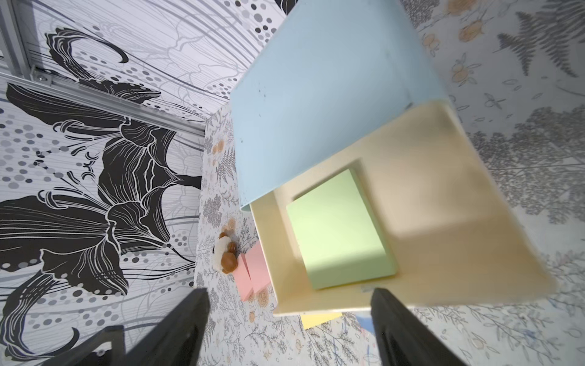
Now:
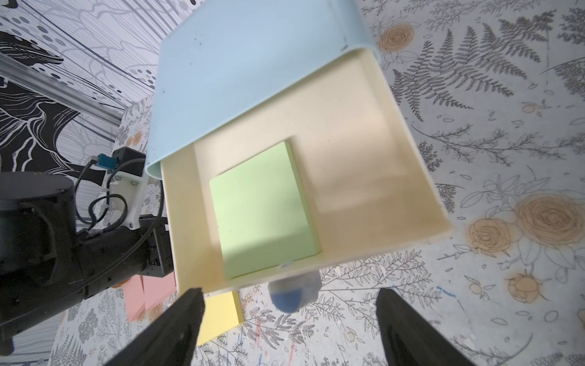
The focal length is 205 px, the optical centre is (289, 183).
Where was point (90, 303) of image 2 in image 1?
[211, 283]
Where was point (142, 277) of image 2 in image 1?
[247, 267]
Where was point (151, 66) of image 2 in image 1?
[223, 79]
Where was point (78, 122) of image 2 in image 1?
[176, 140]
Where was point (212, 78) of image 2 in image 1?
[314, 101]
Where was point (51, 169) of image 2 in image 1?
[166, 181]
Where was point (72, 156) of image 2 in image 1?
[177, 168]
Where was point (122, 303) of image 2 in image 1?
[234, 286]
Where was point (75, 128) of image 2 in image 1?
[175, 145]
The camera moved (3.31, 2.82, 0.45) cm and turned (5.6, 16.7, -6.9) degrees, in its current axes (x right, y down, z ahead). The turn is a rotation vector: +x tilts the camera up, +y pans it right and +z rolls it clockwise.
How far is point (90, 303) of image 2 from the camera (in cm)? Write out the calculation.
Match in image 1: (211, 283)
Lens distortion: small, but non-square pixels can throw off triangulation
Estimated depth ≈ 43.7 cm
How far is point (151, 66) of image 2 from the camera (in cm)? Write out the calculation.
Match in image 1: (223, 79)
Lens distortion: small, but non-square pixels can throw off triangulation
Estimated depth ≈ 48.9 cm
